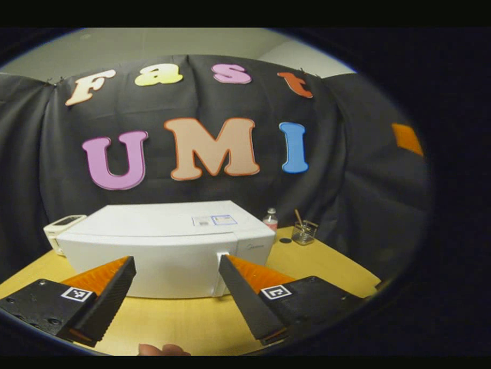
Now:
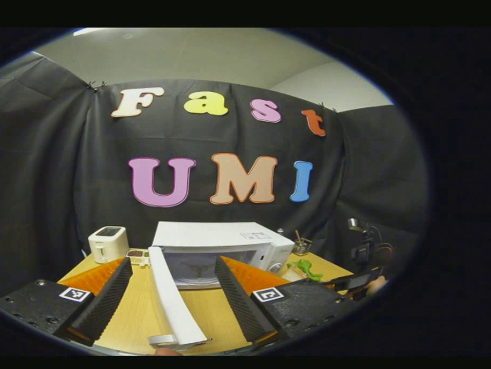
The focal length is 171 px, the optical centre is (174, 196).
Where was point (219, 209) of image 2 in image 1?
[187, 187]
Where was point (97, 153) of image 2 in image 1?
[56, 143]
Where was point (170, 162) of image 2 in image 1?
[120, 138]
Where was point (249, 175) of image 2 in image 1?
[218, 141]
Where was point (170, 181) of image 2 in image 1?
[123, 159]
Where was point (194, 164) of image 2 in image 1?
[147, 136]
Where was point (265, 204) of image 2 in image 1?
[249, 177]
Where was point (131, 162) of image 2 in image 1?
[84, 145]
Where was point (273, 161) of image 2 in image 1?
[249, 123]
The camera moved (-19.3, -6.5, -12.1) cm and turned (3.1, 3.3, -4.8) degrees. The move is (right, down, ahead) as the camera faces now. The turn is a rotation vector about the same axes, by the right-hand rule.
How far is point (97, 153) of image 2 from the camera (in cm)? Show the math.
In image 1: (56, 143)
Lens distortion: too large to triangulate
Depth ≈ 71.5 cm
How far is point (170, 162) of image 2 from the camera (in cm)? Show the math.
In image 1: (120, 138)
Lens distortion: too large to triangulate
Depth ≈ 71.7 cm
